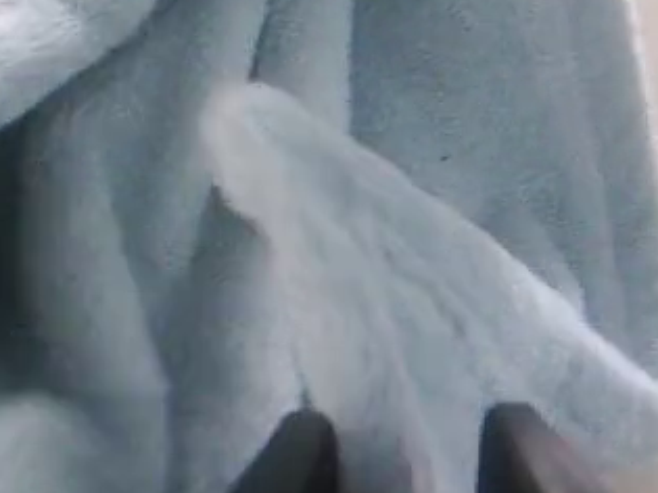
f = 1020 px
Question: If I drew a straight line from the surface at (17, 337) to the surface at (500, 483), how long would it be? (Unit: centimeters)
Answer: 13.2 centimetres.

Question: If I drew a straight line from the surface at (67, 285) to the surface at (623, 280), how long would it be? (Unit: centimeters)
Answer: 14.8 centimetres.

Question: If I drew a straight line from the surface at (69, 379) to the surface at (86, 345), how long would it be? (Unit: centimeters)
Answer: 0.7 centimetres.

